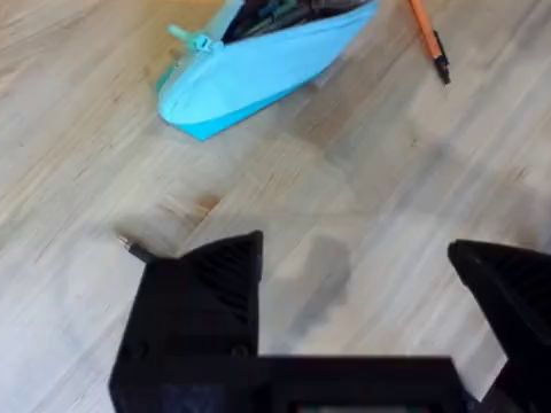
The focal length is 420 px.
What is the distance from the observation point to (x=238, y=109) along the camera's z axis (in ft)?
1.364

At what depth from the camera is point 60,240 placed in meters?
0.392

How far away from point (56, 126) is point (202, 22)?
7.30 inches

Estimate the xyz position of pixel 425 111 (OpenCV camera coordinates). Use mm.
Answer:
(173, -109, 491)

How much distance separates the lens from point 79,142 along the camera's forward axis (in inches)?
15.99

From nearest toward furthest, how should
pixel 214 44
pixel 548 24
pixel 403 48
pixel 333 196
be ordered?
pixel 214 44 → pixel 333 196 → pixel 403 48 → pixel 548 24

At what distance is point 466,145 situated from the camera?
49.7 centimetres

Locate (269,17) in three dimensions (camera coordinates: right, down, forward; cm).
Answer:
(-0.6, -19.0, 42.2)

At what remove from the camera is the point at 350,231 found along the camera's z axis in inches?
17.88

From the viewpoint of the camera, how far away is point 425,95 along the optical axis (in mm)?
493

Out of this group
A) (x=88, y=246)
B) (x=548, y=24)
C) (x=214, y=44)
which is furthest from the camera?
(x=548, y=24)

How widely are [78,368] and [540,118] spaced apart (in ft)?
1.925

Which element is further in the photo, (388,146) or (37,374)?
(388,146)

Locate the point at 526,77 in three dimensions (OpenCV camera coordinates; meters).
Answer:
(0.309, -0.159, 0.527)

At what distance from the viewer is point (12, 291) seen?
0.378 metres

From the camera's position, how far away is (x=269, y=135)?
447 millimetres

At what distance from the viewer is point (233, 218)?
1.407 feet

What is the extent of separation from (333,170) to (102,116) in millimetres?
245

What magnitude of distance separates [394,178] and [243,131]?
17.6 centimetres

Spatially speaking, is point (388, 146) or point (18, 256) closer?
point (18, 256)

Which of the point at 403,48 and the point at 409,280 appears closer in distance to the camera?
the point at 409,280

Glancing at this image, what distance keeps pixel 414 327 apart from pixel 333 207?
158mm

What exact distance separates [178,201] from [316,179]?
0.148 metres
